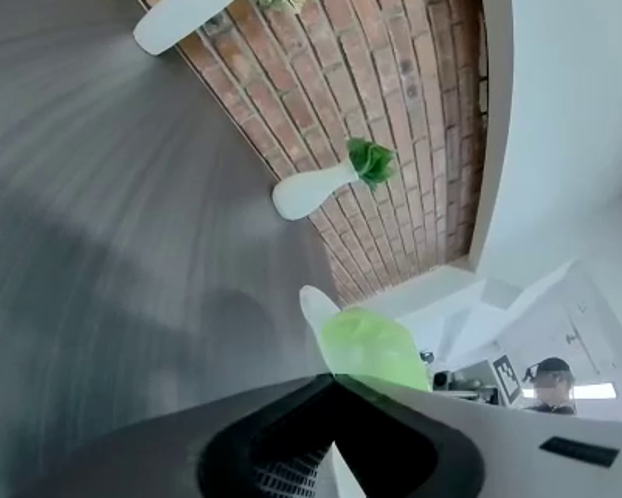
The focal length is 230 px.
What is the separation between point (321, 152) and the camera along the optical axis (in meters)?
0.659

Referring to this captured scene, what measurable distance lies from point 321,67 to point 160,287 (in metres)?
0.570

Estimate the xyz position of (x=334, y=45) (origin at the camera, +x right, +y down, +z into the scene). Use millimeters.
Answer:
(43, -470, 448)

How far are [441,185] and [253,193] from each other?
0.734 meters

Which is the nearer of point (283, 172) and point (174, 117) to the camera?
point (174, 117)

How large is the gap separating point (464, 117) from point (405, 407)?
86.6 cm

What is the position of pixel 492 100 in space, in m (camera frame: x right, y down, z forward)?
(0.519, -0.451, 0.512)

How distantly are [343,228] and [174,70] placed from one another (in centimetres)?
73.4

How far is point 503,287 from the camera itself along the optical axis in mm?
1147

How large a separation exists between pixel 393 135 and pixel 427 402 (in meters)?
0.734

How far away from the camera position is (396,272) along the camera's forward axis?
1.289 meters

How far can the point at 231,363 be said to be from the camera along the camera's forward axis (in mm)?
225

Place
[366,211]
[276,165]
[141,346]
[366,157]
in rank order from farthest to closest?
1. [366,211]
2. [276,165]
3. [366,157]
4. [141,346]

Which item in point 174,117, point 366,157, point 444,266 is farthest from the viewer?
point 444,266

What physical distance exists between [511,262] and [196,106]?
1618 mm

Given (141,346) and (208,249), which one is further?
(208,249)

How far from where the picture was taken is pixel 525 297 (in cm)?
112.1

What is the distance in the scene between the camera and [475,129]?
65.1 cm

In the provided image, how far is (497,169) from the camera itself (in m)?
0.650

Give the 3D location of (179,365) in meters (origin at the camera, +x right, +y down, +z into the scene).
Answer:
(-0.111, 0.095, 0.171)

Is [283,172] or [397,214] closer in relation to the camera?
[283,172]

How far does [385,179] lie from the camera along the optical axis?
526 millimetres

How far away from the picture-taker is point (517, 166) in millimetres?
619
